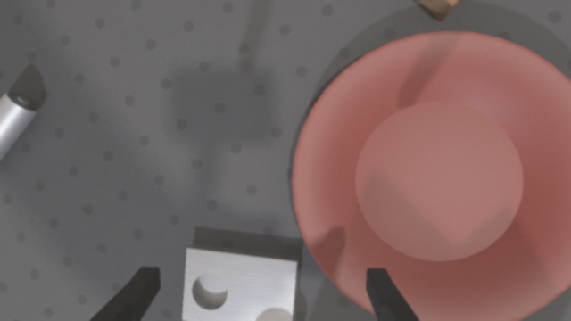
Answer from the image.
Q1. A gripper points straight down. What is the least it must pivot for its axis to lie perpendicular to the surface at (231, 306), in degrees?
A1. 0

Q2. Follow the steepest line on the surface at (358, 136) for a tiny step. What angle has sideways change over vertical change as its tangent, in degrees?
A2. 64

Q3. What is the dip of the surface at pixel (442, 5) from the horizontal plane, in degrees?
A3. 90

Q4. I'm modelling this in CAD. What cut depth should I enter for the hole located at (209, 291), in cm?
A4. 0.8

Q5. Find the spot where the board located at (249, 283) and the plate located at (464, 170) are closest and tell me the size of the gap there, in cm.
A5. 1.4

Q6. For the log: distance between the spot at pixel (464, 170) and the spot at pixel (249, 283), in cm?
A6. 14.0

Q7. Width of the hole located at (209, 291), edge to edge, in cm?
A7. 2.3

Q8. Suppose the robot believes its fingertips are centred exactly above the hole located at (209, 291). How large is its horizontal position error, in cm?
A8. 6.0

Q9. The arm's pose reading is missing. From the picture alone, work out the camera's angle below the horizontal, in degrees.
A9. 80

